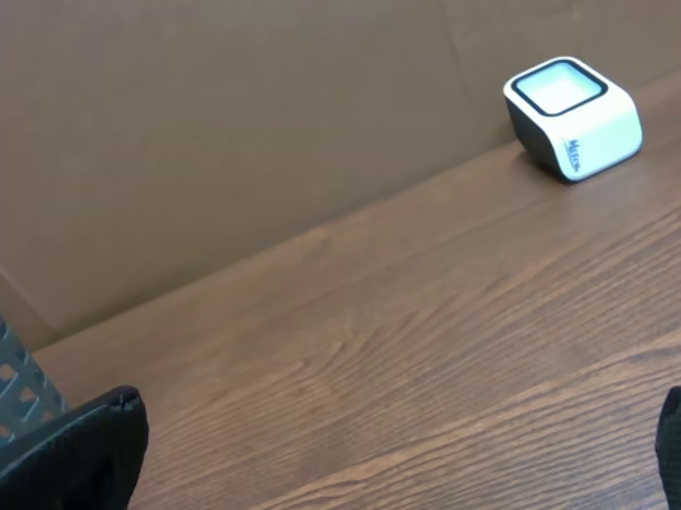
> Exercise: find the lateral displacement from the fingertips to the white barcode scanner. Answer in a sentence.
The sideways correction needed to align the end effector with the white barcode scanner is 173 mm right.
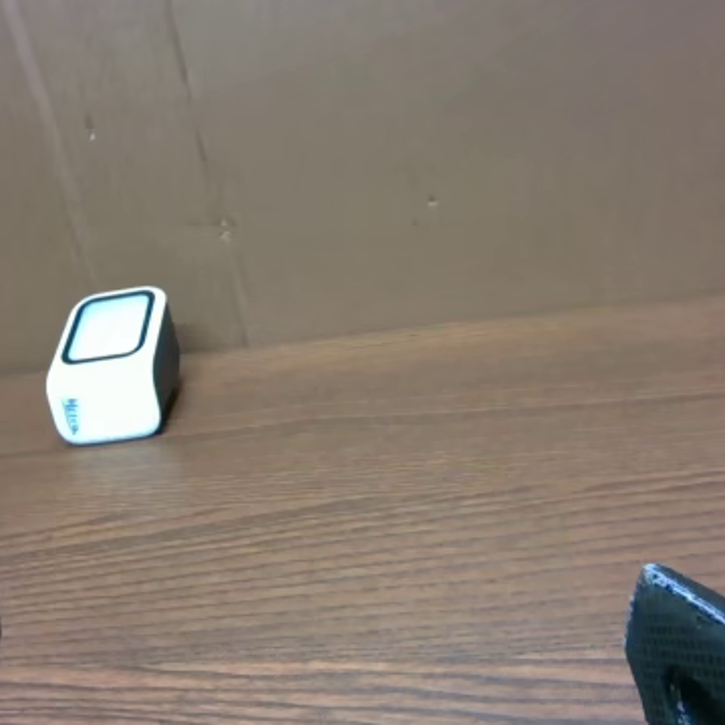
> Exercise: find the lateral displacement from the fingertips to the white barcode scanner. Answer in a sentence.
The sideways correction needed to align the end effector with the white barcode scanner is 154 mm left.
